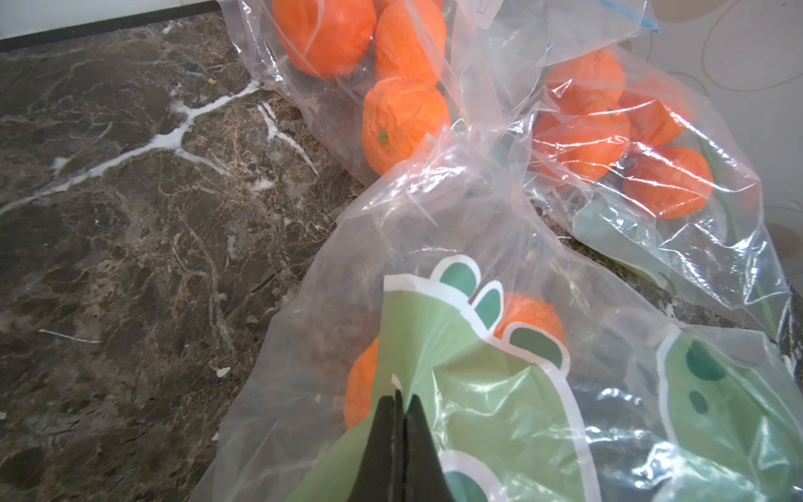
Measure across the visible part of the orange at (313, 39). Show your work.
True span ≈ 6.0 cm
Edge pixels: (280, 39), (371, 39)
Span in pixels = 371 - 280 = 91 px
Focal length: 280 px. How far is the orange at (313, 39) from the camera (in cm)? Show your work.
Depth = focal length × true span / span in pixels = 280 × 6.0 / 91 = 18.5 cm
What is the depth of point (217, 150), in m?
0.201
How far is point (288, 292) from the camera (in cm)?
18.6
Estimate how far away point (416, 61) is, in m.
0.191
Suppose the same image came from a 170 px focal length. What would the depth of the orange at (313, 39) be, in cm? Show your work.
Depth = focal length × true span / span in pixels = 170 × 6.0 / 91 = 11.2 cm
